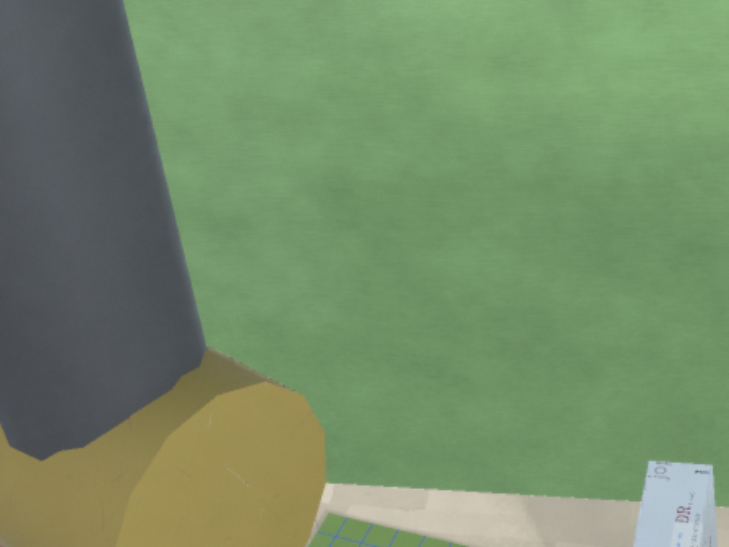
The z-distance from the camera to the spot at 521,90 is 43.7in.
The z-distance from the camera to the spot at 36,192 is 21.8in.
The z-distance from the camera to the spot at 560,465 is 51.6in.
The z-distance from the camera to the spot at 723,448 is 49.8in.
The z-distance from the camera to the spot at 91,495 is 23.9in.
